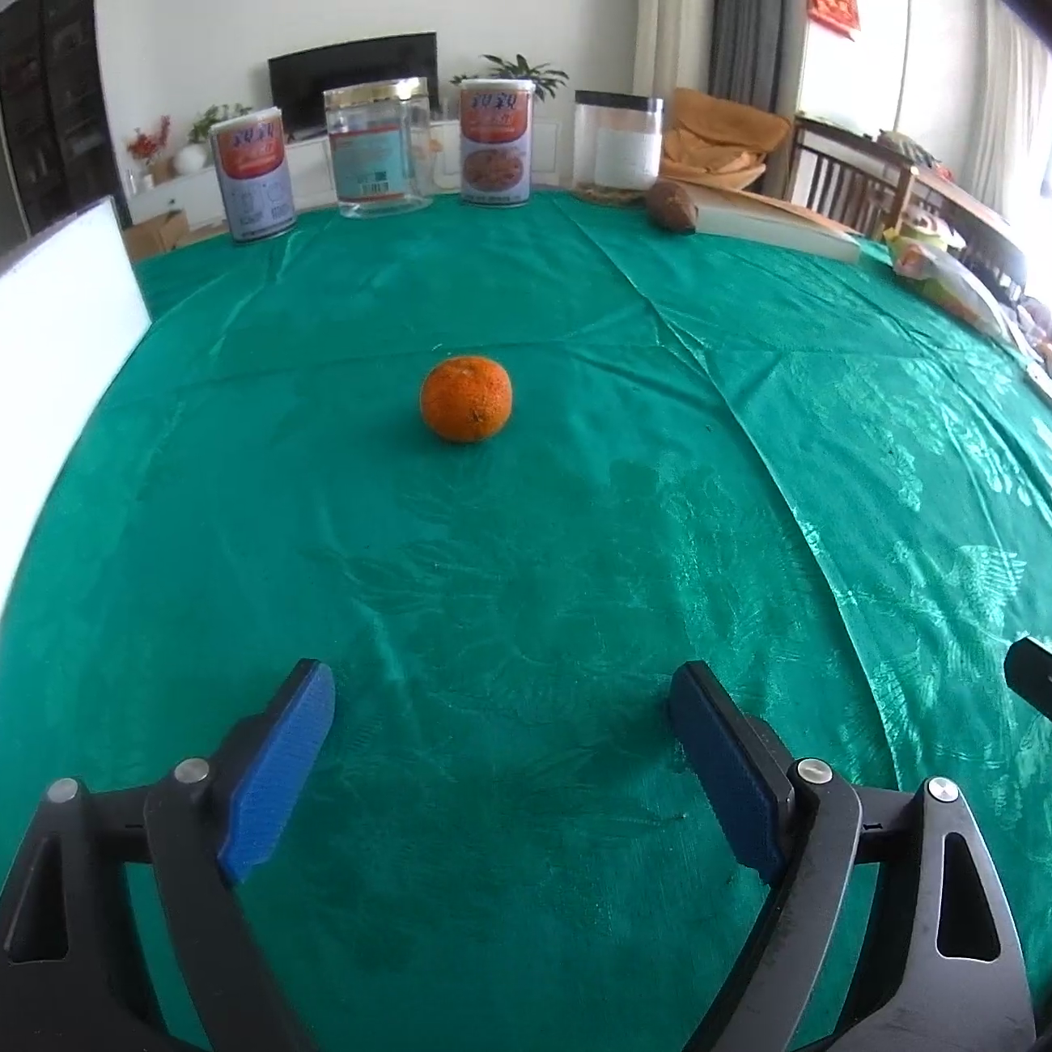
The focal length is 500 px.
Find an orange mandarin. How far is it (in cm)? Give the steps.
Pixel: (467, 399)
Edge pixels: (419, 399), (513, 399)
Span in the image = 513 - 419 = 94 px
Actual span ≈ 3.2 cm
Distance from the camera = focal length * actual span / span in the image = 500 * 3.2 / 94 = 17.0 cm
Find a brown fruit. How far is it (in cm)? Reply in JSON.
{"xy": [672, 207], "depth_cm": 31.7}
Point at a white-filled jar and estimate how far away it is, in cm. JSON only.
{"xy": [619, 146], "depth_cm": 33.3}
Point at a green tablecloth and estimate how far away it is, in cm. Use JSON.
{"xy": [506, 567], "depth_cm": 14.0}
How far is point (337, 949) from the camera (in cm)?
7.8
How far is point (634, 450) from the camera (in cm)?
17.0
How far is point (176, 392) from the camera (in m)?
0.200
